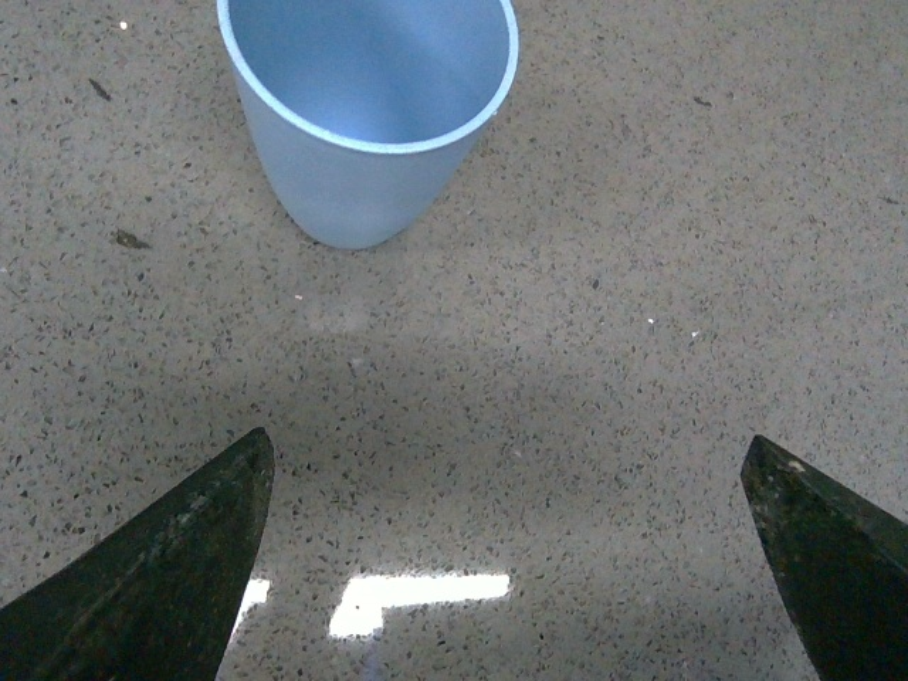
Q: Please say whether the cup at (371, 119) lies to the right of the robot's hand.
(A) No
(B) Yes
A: (A) No
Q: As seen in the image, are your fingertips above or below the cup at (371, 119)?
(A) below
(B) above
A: (A) below
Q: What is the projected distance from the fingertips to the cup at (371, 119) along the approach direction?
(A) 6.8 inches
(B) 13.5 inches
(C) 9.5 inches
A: (A) 6.8 inches
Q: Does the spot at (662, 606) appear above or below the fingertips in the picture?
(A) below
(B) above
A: (A) below
